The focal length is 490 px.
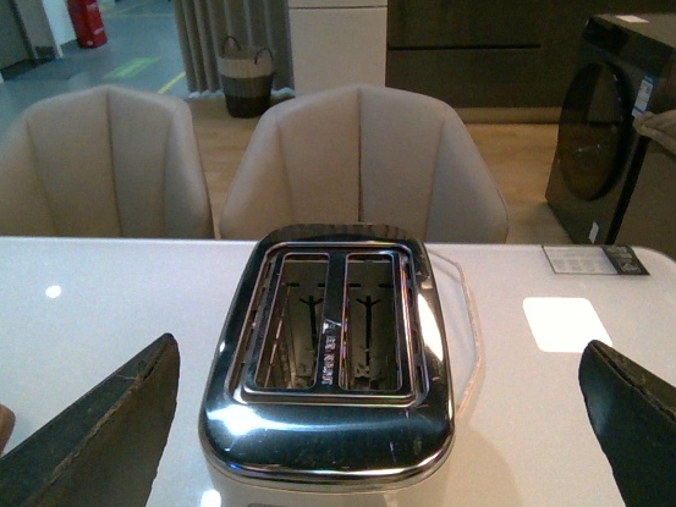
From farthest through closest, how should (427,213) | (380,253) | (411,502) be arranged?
(427,213), (380,253), (411,502)

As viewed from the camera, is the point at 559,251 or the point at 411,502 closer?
the point at 411,502

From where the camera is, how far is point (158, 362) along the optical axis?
0.089 m

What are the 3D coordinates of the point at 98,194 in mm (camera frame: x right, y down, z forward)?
(-486, -119, 981)

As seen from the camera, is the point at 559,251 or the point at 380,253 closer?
the point at 380,253

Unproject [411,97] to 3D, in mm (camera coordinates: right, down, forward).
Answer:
(135, -288, 888)

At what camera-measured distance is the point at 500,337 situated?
0.592 meters

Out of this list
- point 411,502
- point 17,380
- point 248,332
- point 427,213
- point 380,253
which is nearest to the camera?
point 411,502

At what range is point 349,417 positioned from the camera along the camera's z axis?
10.85 inches

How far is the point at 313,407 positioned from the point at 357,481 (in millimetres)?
49

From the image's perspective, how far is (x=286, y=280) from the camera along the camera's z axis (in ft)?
1.382

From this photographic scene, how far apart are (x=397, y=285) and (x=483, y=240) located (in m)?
0.497

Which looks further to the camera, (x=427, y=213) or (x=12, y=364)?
(x=427, y=213)

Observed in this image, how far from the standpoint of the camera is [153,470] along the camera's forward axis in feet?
0.295

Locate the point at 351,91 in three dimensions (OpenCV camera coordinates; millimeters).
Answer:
(25, -301, 895)

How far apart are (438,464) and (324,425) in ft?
0.211

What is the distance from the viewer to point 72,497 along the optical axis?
0.219 feet

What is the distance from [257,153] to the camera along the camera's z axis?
2.818 feet

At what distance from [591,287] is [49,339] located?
0.713 meters

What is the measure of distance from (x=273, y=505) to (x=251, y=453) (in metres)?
0.032

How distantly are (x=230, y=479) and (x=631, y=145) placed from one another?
1.789 meters

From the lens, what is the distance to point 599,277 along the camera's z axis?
2.243 ft

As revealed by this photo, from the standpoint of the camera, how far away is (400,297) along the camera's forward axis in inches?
14.40
